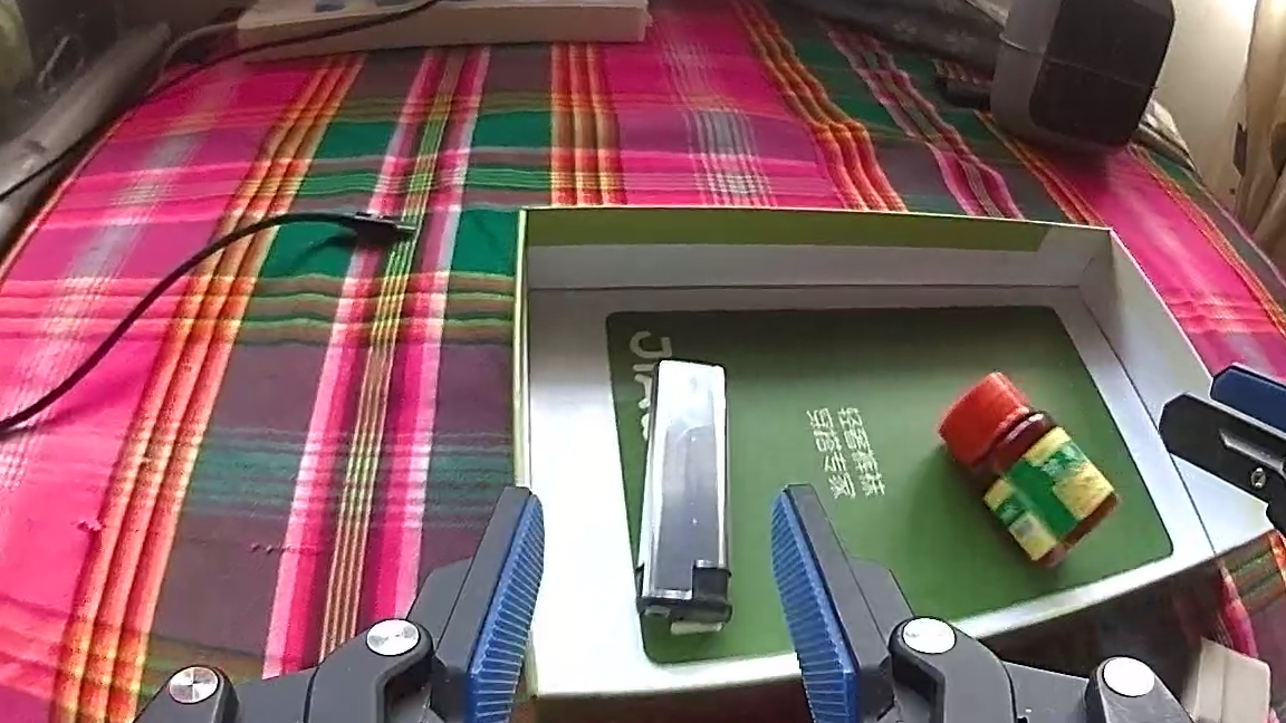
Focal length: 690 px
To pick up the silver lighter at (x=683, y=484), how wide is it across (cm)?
I'd say 2.2cm.
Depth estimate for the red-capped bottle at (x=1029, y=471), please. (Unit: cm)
About 17.2cm.
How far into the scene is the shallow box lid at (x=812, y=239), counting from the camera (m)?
The depth is 0.231m.
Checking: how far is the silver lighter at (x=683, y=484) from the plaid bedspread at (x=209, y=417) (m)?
Approximately 0.147m.
